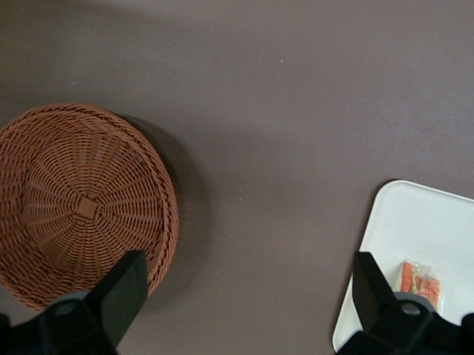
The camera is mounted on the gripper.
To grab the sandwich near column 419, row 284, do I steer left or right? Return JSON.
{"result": "right"}
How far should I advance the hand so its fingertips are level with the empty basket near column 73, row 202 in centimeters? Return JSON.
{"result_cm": 32}
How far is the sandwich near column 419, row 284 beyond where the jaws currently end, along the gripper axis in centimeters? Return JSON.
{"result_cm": 26}
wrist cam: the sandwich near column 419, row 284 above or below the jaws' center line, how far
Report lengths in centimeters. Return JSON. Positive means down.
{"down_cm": 17}
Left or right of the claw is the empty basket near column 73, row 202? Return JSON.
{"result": "left"}
